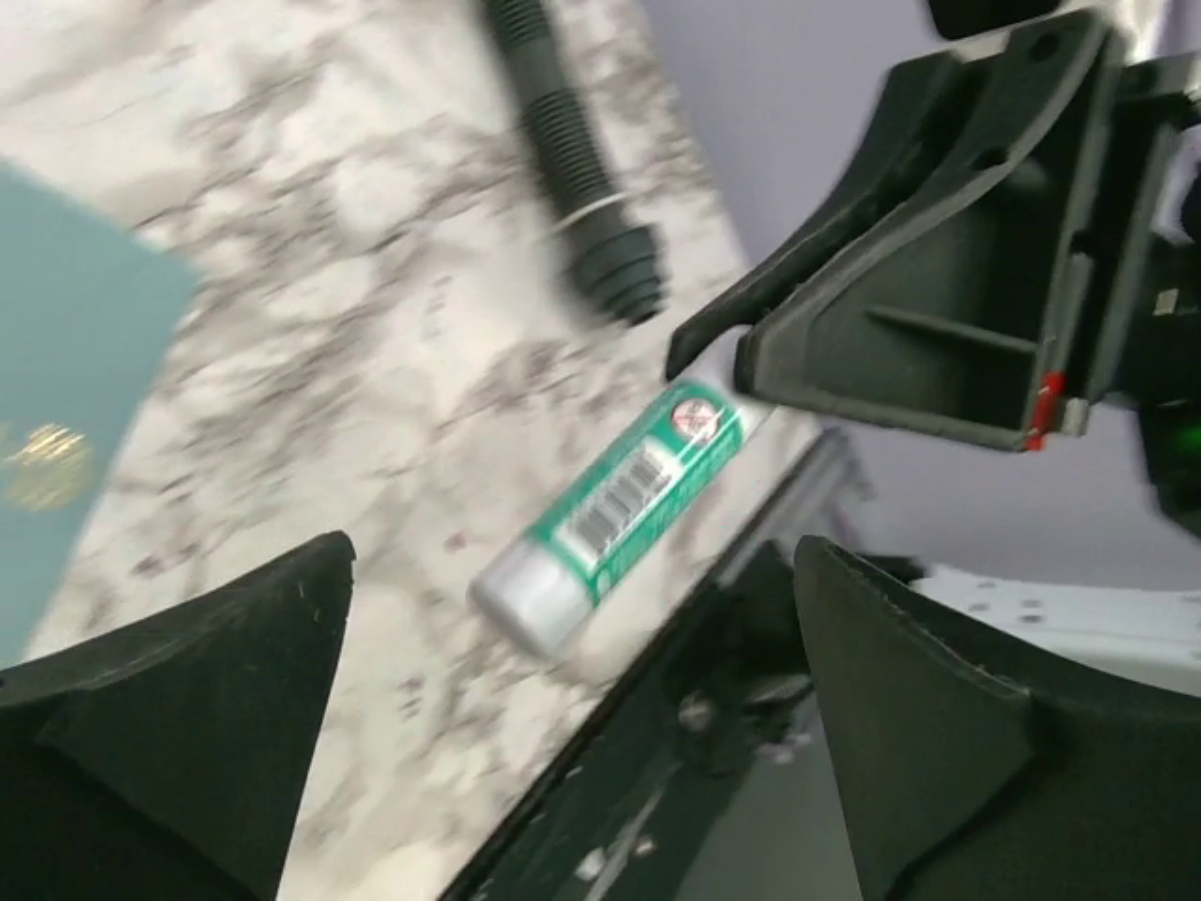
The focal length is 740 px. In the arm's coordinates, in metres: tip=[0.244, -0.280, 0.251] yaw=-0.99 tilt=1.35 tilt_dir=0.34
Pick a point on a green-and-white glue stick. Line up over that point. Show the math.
Green-and-white glue stick: at (610, 503)
Where the gripper would land: (573, 552)
Gap right in the picture ≈ -0.008 m (measured in the arm's xy plane; from this camera angle, the point appears right of the landing spot)
Gap up in the picture ≈ 0.005 m
Picture right, in the arm's axes = (cos(yaw), sin(yaw)) = (cos(-0.99), sin(-0.99)) = (0.549, -0.836)
Picture up, in the arm's axes = (-sin(yaw), cos(yaw)) = (0.836, 0.549)
Move = gap right · picture right + gap up · picture up = -0.008 · (0.549, -0.836) + 0.005 · (0.836, 0.549) = (0.000, 0.009) m
Target = tip + move = (0.244, -0.280) + (0.000, 0.009) = (0.244, -0.271) m
Distance to move = √(0.000² + 0.009²) = 0.009 m
Lined up to begin with (within 0.02 m)? 0.009 < 0.02, so yes
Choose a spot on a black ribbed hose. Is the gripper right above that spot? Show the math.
Black ribbed hose: at (573, 169)
Where the gripper would land: (573, 552)
Gap right in the picture ≈ 0.170 m
Gap up in the picture ≈ 0.328 m
Picture right, in the arm's axes = (cos(yaw), sin(yaw)) = (cos(-0.99), sin(-0.99)) = (0.549, -0.836)
Picture up, in the arm's axes = (-sin(yaw), cos(yaw)) = (0.836, 0.549)
Move = gap right · picture right + gap up · picture up = 0.170 · (0.549, -0.836) + 0.328 · (0.836, 0.549) = (0.368, 0.038) m
Target = tip + move = (0.244, -0.280) + (0.368, 0.038) = (0.612, -0.242) m
Distance to move = √(0.368² + 0.038²) = 0.370 m
Lined up (within 0.02 m)? 0.370 ≥ 0.02, so no
